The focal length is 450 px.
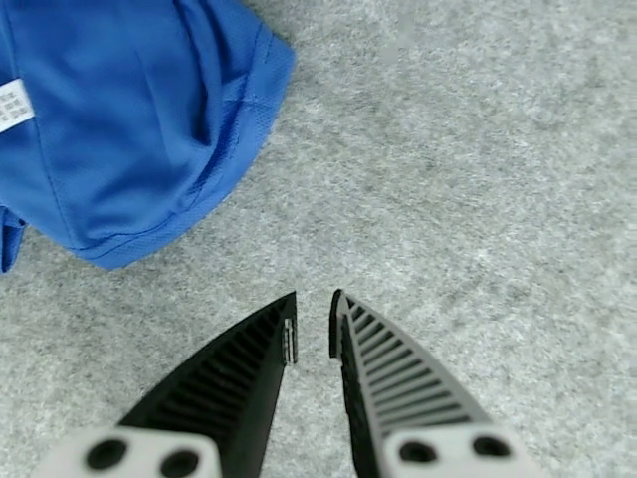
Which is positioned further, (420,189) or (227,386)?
(420,189)

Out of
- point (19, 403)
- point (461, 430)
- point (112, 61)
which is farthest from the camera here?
point (19, 403)

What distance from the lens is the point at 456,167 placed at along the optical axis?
180mm

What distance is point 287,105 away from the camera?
0.172m

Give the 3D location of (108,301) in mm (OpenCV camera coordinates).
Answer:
(-86, 28, 194)

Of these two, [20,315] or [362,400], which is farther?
[20,315]

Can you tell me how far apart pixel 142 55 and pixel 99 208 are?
5.7cm

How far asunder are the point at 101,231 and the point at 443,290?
140 mm

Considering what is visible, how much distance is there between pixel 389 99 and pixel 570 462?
188mm

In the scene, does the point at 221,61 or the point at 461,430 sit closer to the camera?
the point at 461,430

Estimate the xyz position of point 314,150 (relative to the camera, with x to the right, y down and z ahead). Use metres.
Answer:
(0.001, -0.033, 0.177)

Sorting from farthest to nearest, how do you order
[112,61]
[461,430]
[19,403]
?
[19,403]
[112,61]
[461,430]

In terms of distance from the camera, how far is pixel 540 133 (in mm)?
176

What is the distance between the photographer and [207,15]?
0.157 metres

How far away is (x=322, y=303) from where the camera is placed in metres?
0.195

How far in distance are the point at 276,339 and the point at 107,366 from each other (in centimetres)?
12.5

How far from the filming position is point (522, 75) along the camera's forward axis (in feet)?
0.557

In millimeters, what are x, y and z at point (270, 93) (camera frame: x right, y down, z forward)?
(-15, -52, 166)

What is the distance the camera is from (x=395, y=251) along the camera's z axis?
7.43 inches

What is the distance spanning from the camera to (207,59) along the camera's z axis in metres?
0.157

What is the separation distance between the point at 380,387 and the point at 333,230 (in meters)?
0.101

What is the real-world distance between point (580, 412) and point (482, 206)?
0.354 ft

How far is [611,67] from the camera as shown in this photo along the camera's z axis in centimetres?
16.7
